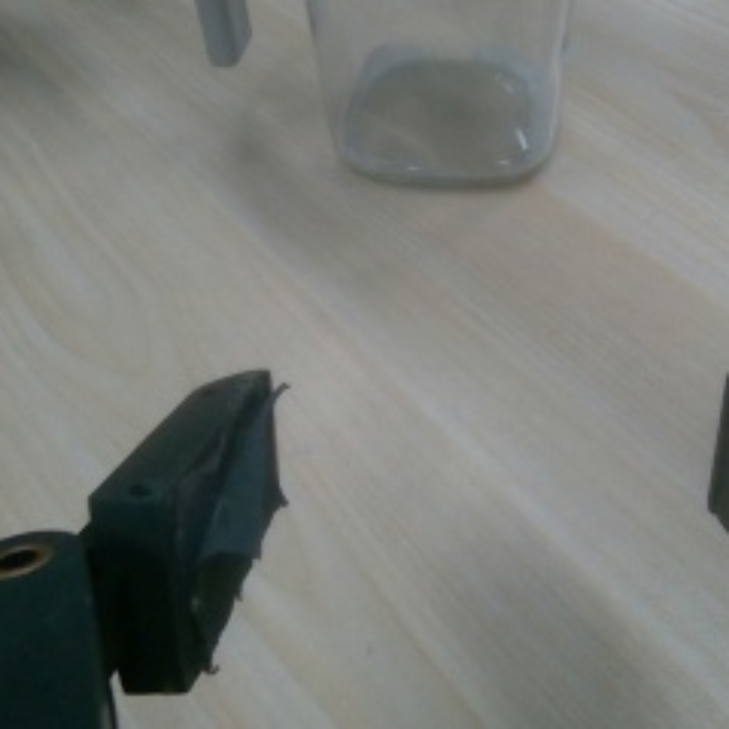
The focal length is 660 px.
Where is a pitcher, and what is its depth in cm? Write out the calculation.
Position in the image: (435, 68)
Edges: (323, 92), (557, 92)
Size in pixels = 557 - 323 = 234 px
Physical size: about 6.9 cm
Depth = focal length * physical size / size in pixels = 660 * 6.9 / 234 = 19.5 cm
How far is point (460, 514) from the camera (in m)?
0.15
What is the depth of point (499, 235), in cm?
19.6
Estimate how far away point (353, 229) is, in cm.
20.0
